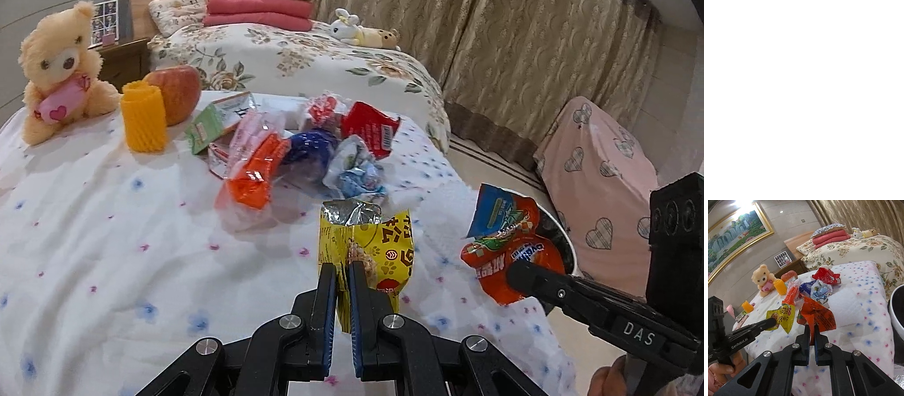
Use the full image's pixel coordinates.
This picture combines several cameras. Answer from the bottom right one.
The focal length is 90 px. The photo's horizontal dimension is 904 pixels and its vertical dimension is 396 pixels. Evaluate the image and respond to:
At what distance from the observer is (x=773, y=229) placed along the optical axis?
139.4 cm

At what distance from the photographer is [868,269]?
283 mm

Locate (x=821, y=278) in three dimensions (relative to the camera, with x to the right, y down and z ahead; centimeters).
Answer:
(4.7, -5.8, 27.2)

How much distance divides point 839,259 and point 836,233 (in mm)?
554

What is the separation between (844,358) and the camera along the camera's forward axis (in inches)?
2.37

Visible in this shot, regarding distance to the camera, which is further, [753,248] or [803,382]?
[753,248]

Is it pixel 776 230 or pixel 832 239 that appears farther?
pixel 776 230

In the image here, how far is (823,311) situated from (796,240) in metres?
1.90

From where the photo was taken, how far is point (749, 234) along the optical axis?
47.30 inches

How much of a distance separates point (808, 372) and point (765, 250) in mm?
1874

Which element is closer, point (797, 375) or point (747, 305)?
point (797, 375)

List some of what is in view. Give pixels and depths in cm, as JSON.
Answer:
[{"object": "orange-red snack wrapper", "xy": [817, 314], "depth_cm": 12.2}]

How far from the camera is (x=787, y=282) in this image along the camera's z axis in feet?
1.15

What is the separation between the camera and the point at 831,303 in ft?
0.79

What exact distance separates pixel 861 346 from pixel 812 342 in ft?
0.30

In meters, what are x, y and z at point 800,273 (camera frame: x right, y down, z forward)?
(-0.099, -0.411, 1.529)

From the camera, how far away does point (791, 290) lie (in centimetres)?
30.1

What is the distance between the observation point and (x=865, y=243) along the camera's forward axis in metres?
0.65
